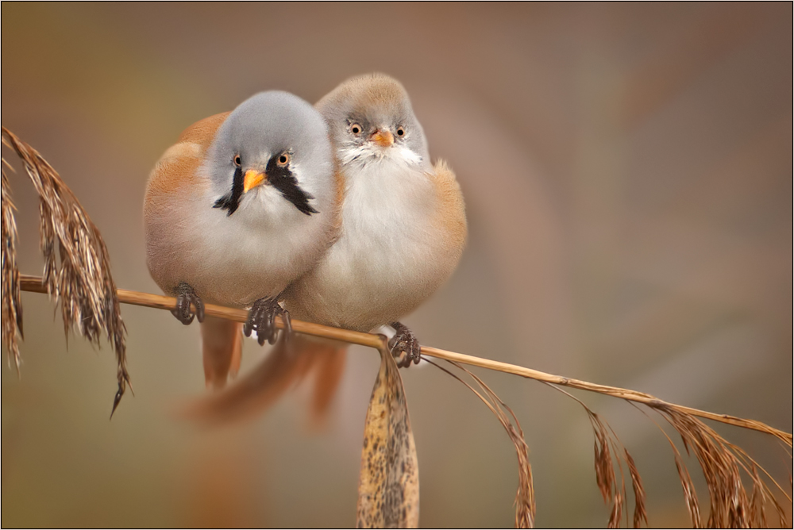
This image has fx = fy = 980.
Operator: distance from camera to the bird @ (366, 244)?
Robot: 239 millimetres
